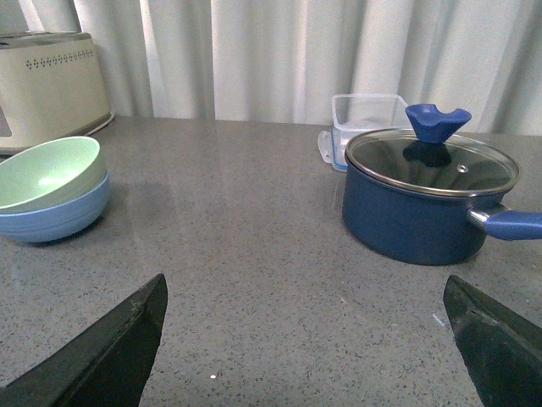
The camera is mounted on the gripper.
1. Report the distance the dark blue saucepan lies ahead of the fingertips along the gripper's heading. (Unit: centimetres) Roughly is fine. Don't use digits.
nineteen centimetres
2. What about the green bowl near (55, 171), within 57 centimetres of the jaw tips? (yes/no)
yes
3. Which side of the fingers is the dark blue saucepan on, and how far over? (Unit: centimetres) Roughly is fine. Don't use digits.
right thirteen centimetres
